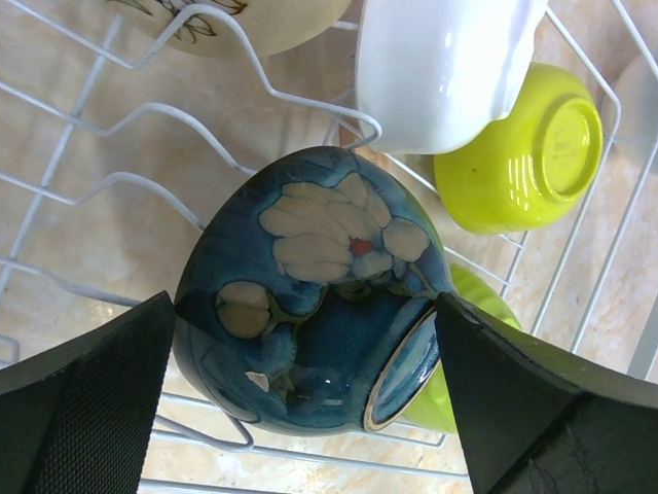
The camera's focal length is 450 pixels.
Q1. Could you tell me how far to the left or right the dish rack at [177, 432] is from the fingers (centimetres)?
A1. That's 7.1 centimetres to the left.

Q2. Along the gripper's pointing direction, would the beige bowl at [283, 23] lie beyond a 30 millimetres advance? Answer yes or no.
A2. Yes

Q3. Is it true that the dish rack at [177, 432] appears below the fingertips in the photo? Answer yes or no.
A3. Yes.

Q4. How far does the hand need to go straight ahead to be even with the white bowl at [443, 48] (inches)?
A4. Looks like 2.9 inches.

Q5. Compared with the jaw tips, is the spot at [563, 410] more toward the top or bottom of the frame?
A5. The spot at [563, 410] is closer to the bottom edge than the jaw tips.

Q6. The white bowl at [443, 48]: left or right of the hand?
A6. I'm going with right.

